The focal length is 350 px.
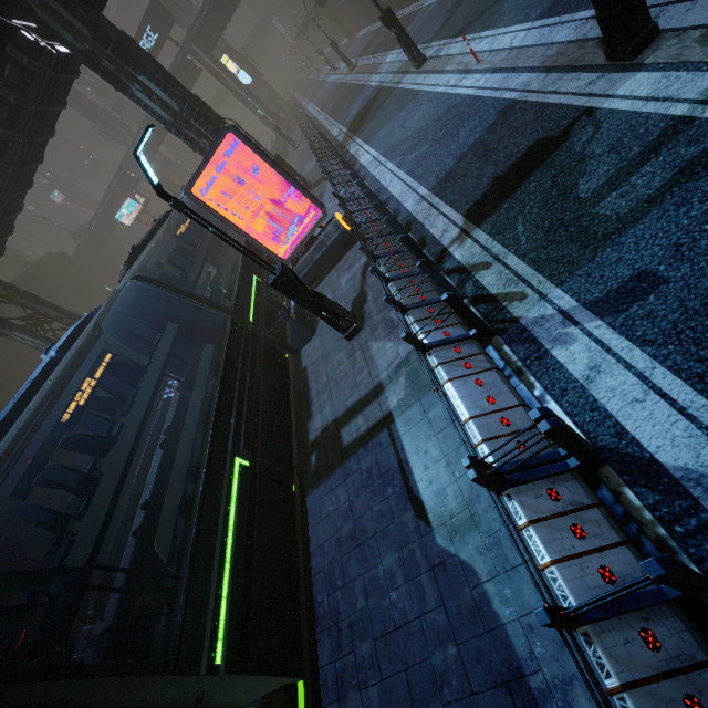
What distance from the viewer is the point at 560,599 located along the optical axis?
3018mm

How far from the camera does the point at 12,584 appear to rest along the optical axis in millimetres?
4359

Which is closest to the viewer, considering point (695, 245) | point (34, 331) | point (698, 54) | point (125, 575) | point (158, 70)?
point (695, 245)

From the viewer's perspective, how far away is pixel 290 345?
10906 millimetres

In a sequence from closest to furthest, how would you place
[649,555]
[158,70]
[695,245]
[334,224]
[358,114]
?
[649,555] → [695,245] → [334,224] → [158,70] → [358,114]

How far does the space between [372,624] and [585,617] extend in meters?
3.21

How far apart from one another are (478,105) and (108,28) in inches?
557

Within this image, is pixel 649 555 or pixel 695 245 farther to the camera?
pixel 695 245

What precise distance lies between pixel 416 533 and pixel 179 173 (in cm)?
5719

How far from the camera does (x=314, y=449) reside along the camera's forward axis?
8008 mm

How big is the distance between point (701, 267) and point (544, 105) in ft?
18.7

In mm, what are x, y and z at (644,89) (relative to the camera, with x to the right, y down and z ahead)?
(4823, -4400, 5879)

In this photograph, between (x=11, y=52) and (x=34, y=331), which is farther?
(x=34, y=331)

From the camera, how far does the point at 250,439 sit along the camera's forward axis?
7676 mm

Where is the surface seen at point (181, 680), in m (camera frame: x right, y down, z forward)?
(-2.15, 4.08, 4.42)

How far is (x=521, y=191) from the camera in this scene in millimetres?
6934

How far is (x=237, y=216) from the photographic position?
660 inches

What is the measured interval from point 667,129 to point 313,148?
17669mm

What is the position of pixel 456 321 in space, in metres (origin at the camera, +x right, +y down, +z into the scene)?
(1.76, -0.56, 6.08)

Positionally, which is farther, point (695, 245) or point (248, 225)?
point (248, 225)

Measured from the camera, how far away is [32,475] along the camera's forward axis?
6.61m

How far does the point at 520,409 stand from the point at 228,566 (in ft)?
16.2

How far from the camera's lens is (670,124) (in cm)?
521
